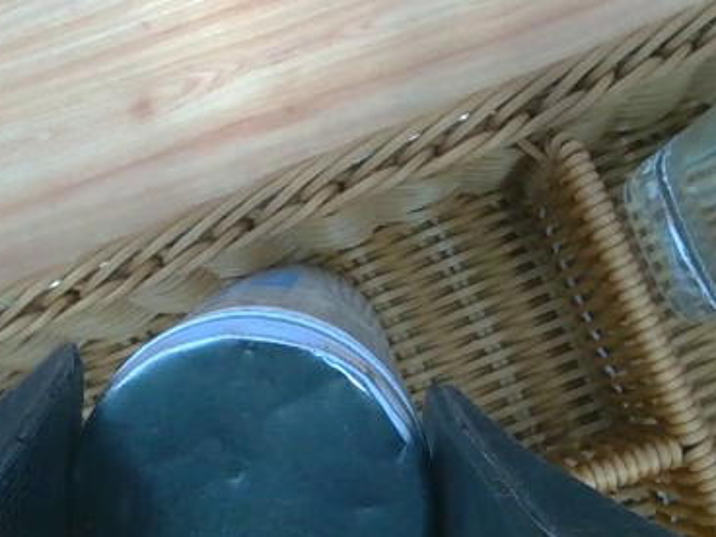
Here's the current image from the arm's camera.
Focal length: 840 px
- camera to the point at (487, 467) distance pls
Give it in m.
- I'd say 0.105 metres.
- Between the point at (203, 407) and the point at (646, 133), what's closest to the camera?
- The point at (203, 407), it seems.
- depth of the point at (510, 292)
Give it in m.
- Its depth is about 0.279 metres.
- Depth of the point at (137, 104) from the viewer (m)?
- Estimated at 0.298 metres.
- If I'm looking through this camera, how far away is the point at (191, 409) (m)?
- Estimated at 0.109 metres.
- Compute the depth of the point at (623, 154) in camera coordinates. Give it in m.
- The depth is 0.268 metres.
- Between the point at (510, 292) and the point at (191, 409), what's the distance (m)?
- About 0.184 metres.
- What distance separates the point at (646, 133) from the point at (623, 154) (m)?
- Close to 0.009 metres.
